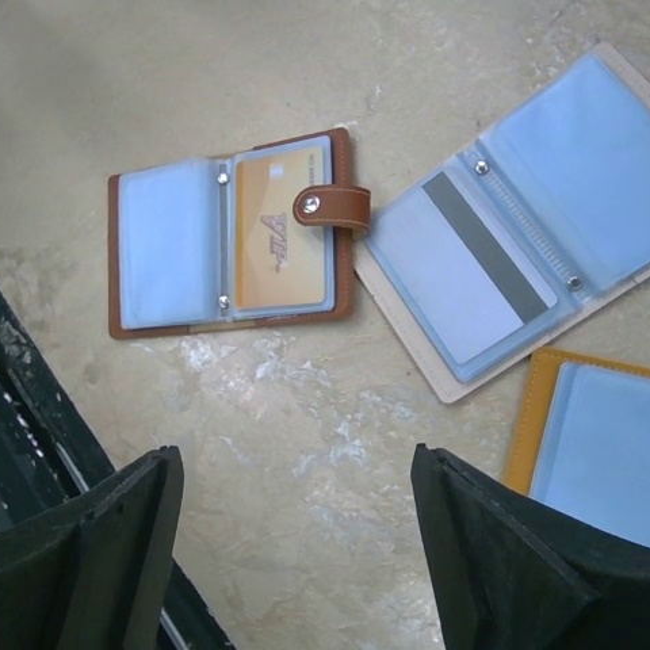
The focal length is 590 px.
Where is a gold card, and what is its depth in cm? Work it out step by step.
Location: (280, 247)
Edge pixels: (279, 153), (279, 306)
Span in pixels = 306 − 153 = 153 px
Physical span ≈ 8.5 cm
Depth = focal length × physical span / span in pixels = 590 × 8.5 / 153 = 32.8 cm
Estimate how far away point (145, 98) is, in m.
0.377
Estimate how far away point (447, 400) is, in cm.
28.3
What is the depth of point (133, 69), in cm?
38.3
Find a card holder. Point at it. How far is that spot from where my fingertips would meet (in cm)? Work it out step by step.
Where the fingertips would meet: at (298, 437), depth ≈ 14.8 cm
Card holder: at (188, 287), depth ≈ 33.2 cm
Forward = object depth − fingertip depth = 33.2 − 14.8 = 18.4 cm
Right of the fingertips ≈ -6.4 cm
Down from the fingertips ≈ -5.2 cm
Straight-line distance = √(forward² + right² + down²) = √(18.4² + (-6.4)² + (-5.2)²) = 20.2 cm
